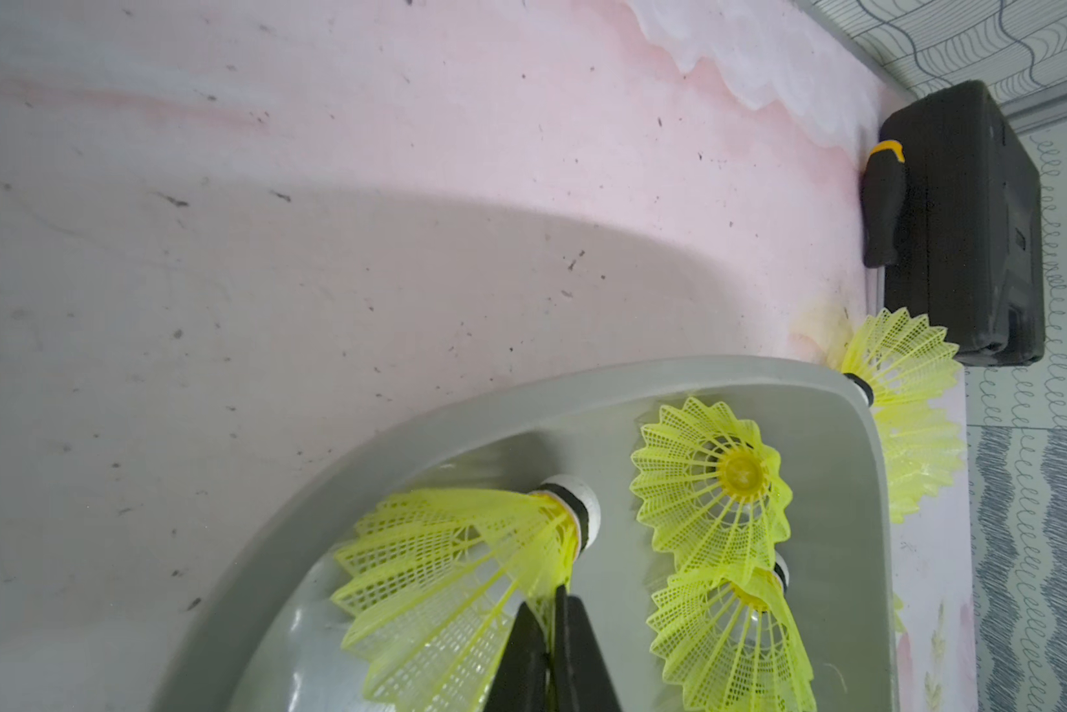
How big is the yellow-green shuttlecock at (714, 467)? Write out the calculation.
Actual span ~ 6.3 cm
Opposite edges: (697, 568), (726, 405)
Span in the image = sqrt((726 - 697)**2 + (568 - 405)**2) = 166 px
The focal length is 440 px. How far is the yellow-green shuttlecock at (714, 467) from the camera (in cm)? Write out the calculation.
Depth = focal length * actual span / span in the image = 440 * 6.3 / 166 = 16.7 cm
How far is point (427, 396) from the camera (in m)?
0.138
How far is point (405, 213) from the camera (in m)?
0.136
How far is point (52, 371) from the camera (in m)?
0.093
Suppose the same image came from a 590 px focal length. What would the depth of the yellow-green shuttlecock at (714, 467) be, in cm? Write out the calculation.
Depth = focal length * actual span / span in the image = 590 * 6.3 / 166 = 22.4 cm
